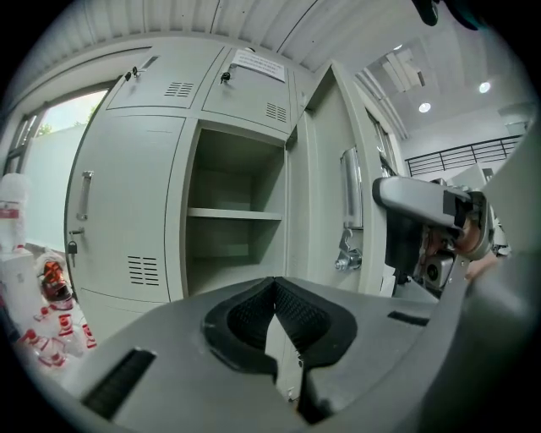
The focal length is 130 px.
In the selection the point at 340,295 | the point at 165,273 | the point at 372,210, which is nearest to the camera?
the point at 340,295

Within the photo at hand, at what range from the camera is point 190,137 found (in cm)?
23.1

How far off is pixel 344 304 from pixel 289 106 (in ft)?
1.72

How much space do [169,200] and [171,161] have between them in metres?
0.08

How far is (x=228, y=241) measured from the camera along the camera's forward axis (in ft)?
2.11

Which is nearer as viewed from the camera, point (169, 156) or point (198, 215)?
point (169, 156)

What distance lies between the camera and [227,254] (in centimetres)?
63.5

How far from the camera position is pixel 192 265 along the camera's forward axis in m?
0.45

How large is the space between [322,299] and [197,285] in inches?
14.41

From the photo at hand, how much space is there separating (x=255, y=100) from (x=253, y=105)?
2.7 centimetres

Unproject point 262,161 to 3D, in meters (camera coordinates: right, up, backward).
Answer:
(-0.037, 0.221, -0.505)

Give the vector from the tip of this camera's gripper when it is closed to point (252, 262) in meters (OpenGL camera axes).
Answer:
(-0.094, -0.162, -0.447)

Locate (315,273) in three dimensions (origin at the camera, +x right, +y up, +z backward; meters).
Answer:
(0.082, -0.108, -0.217)

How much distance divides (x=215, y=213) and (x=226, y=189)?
0.40m

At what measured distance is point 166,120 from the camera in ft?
0.67

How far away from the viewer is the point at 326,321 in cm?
4.7

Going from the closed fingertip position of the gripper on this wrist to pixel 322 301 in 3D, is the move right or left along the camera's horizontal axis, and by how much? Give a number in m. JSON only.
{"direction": "right", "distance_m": 0.020}

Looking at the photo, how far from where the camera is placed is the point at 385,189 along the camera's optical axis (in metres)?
0.08

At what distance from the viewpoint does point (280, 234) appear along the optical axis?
0.39m

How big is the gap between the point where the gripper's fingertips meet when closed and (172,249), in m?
0.23

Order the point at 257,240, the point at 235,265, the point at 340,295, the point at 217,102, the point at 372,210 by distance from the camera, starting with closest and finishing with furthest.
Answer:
1. the point at 340,295
2. the point at 372,210
3. the point at 217,102
4. the point at 235,265
5. the point at 257,240

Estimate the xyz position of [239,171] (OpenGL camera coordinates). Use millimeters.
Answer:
(-163, 227, -628)

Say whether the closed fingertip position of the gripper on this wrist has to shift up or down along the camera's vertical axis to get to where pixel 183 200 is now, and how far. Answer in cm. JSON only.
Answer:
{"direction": "up", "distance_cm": 8.4}

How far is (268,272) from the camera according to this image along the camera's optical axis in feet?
1.48

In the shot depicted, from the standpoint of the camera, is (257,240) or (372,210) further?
(257,240)

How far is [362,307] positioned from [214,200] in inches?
26.75

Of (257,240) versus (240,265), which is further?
(257,240)
